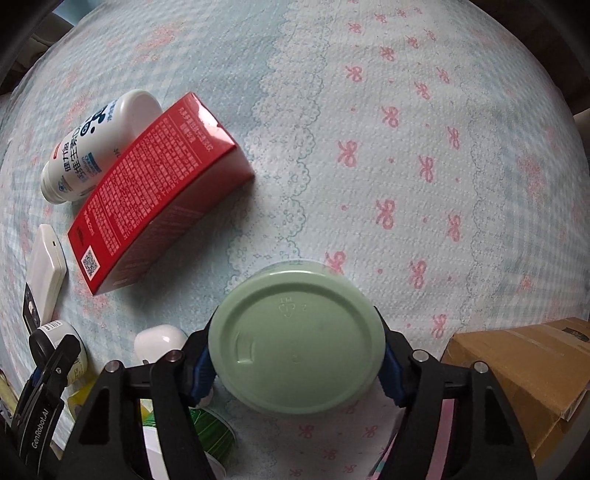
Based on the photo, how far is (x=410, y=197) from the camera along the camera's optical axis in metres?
0.112

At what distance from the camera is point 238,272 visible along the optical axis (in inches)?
4.63

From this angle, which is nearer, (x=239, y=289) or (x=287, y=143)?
(x=239, y=289)

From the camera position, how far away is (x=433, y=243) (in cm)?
11.4

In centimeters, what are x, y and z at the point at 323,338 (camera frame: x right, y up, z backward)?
(1.0, -3.1, -7.8)

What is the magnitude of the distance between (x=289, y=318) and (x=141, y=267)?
0.090 meters

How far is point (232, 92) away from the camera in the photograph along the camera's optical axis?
0.360 ft

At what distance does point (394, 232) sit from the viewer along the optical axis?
11.4cm

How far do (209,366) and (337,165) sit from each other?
0.115m

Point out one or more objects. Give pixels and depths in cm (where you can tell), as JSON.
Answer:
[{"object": "patterned bedsheet", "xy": [406, 148], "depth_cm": 11.0}, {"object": "cardboard box", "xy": [535, 369]}, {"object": "pale green round container", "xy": [295, 343], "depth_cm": 7.8}, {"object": "bottle", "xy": [96, 148]}]

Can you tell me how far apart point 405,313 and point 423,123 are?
11.8 centimetres

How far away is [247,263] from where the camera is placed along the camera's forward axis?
117 mm

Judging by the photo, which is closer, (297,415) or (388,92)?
(297,415)

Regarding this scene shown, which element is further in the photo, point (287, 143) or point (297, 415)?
point (287, 143)

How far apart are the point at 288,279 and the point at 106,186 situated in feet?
0.314

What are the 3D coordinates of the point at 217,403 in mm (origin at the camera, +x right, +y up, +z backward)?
(-53, -102, -123)

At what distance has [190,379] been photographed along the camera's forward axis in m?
0.066

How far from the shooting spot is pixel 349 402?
79mm
